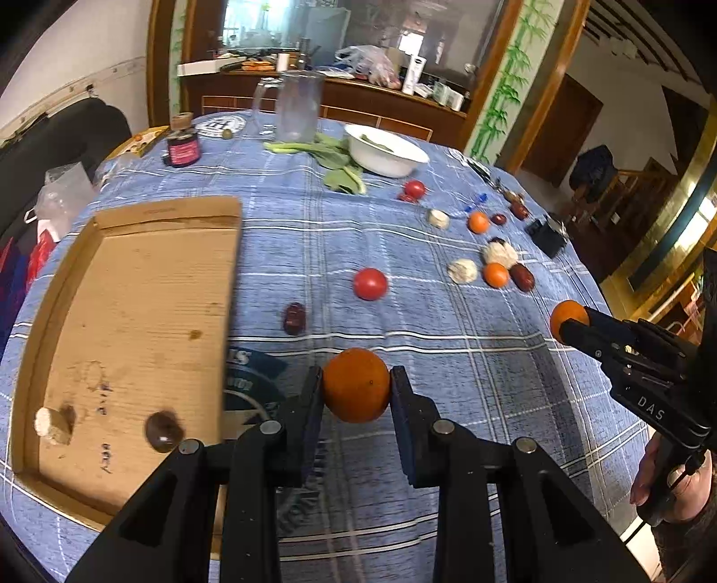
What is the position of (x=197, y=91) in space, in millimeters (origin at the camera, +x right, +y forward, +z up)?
(-688, 774, 908)

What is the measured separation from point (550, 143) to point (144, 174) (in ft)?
16.642

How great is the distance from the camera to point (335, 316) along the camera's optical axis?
0.778 ft

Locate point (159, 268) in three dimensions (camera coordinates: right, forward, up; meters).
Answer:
(-0.196, 0.221, 0.033)

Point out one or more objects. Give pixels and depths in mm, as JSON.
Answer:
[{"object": "shallow rectangular cardboard tray", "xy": [135, 292], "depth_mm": 198}, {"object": "dark glossy date", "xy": [164, 431], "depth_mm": 128}, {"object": "shiny red tomato", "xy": [370, 284], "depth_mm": 245}]

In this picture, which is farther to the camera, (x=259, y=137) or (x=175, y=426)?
(x=259, y=137)

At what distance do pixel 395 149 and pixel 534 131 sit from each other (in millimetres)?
797

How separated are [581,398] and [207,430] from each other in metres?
0.387

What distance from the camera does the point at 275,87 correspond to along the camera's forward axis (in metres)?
0.339

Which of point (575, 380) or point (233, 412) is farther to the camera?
point (575, 380)

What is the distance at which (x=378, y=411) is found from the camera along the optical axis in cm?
10.6

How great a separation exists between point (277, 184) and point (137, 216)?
7.61 inches

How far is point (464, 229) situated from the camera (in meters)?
0.386

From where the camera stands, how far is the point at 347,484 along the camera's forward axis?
0.509 ft

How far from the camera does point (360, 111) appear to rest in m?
0.817

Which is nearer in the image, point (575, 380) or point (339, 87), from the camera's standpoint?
point (575, 380)

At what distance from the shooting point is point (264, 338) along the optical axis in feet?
0.690

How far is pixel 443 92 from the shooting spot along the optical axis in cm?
73.5
